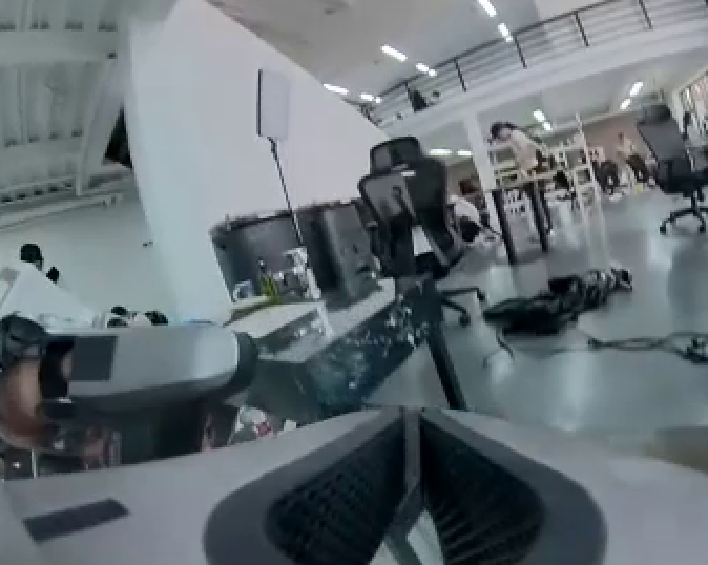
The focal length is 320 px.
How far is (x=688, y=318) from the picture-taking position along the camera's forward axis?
93.3cm

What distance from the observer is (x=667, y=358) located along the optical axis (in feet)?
2.692

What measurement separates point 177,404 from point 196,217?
79.14 inches

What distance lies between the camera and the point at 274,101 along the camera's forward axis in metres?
1.855

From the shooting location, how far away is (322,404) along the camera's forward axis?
58.9 centimetres

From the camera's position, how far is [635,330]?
106.3 cm

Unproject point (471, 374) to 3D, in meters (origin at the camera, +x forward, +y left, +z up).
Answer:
(1.331, -0.515, -0.423)

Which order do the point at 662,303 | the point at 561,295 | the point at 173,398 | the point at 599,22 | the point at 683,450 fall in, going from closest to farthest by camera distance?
1. the point at 173,398
2. the point at 683,450
3. the point at 662,303
4. the point at 561,295
5. the point at 599,22

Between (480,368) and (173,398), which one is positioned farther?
(480,368)

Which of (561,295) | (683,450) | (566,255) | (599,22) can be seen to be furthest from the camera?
(599,22)

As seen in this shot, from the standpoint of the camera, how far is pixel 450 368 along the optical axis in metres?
0.974

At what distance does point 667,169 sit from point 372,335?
9.853 feet

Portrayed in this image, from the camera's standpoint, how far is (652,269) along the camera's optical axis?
4.932 ft

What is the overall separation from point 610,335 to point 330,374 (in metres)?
1.296

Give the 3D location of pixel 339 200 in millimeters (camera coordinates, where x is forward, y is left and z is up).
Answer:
(3089, 157, 807)

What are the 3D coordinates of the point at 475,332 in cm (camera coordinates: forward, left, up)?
(172.7, -69.3, -30.0)

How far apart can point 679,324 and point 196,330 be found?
5.466 feet

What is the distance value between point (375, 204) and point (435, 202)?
369 millimetres

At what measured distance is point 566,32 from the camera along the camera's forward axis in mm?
3948

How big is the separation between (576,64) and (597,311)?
18.364 feet

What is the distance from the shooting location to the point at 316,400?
587mm

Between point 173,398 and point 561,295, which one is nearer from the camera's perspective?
point 173,398

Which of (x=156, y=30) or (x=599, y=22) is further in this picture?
(x=599, y=22)
